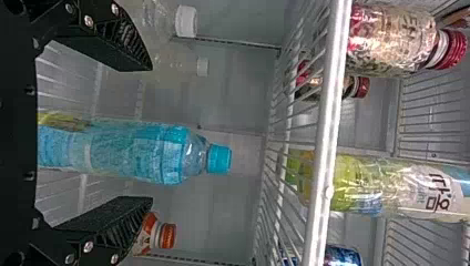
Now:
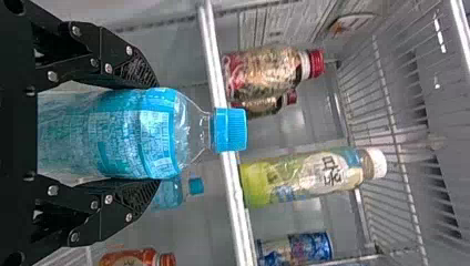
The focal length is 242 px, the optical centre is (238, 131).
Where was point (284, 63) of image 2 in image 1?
[422, 36]
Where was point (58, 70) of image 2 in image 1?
on the gripper
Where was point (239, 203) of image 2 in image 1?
[327, 203]
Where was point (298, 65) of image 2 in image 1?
[435, 46]
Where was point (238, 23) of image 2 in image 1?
out of view
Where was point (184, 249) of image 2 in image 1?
[179, 221]
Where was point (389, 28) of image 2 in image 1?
out of view
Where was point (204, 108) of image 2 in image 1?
[244, 73]
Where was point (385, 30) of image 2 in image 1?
out of view
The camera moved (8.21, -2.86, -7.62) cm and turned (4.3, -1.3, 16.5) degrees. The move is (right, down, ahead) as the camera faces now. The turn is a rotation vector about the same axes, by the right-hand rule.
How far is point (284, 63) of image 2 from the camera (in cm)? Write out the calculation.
Same point in image 1: (422, 36)
Lens distortion: small
Corrected for the turn = (422, 36) rotated by (-4.3, 1.3, -16.5) degrees = (393, 7)
Shift in x = 393 - 284 = 109 px
Pixels from centre = 393 - 238 = 155 px
Depth = (focal length · move right - pixels from centre · move ahead) / shift = (242 · 8.21 - 155 · (-7.62)) / 109 = (1986.82 - (-1181.1)) / 109 = 3167.92 / 109 = 29.1 cm
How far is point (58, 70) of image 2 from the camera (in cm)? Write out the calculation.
Same point in image 1: it moves with the camera, so can't triangulate
Depth ≈ 9.9 cm
